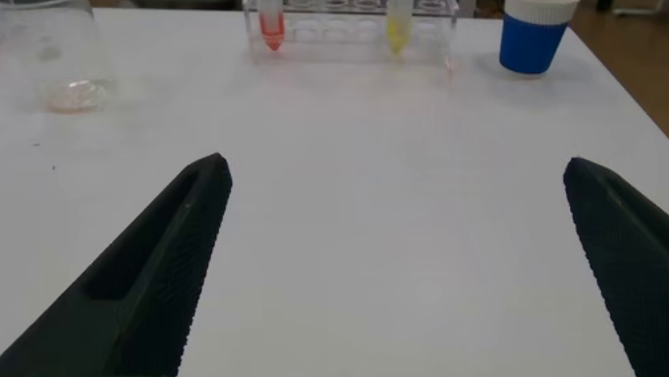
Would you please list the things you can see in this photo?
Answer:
There are two tubes in a clear rack, a clear container, a cup-like object and two dark gripper fingers around a table.
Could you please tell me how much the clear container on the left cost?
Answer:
I can't tell from the photo.
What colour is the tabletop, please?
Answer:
The tabletop is white.
What's the z-distance of the yellow tube at 402,4 from the camera, in inches? Reply in plain English.
Answer:
The range from the camera to the yellow tube at 402,4 is 18.8 inches.
